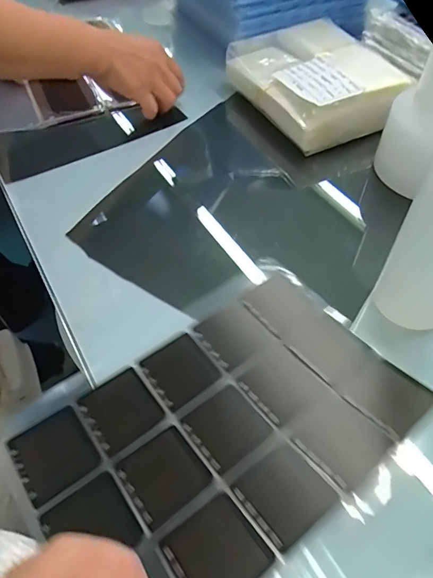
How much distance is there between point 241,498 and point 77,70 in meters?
0.461

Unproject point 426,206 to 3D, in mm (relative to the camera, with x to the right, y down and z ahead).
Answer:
(142, -56, 280)

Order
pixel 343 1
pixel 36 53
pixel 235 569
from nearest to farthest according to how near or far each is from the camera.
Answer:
1. pixel 235 569
2. pixel 36 53
3. pixel 343 1

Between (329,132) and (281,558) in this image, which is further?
(329,132)

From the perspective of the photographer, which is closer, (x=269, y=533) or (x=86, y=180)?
(x=269, y=533)

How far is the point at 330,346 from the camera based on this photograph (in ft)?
1.150

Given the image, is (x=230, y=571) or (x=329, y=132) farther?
(x=329, y=132)

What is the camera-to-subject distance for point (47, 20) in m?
0.422

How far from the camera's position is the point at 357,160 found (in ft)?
1.767

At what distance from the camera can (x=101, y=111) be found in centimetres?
56.1

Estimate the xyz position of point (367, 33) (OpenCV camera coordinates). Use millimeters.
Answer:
(207, -349, 570)

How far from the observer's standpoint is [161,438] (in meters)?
0.296

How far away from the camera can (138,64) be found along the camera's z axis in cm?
50.8

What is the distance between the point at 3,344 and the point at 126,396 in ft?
1.220

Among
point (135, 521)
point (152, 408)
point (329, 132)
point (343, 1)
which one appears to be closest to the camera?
point (135, 521)

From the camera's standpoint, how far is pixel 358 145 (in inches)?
20.67

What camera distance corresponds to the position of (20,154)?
1.816ft

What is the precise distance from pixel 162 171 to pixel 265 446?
4.648 feet

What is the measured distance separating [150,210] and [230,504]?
5.110ft

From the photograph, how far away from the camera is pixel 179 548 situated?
24.4cm

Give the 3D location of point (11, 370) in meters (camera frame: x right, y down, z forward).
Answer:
(-0.281, 0.112, 0.571)

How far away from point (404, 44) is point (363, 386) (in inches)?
18.41

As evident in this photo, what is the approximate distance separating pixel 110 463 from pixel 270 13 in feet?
2.019
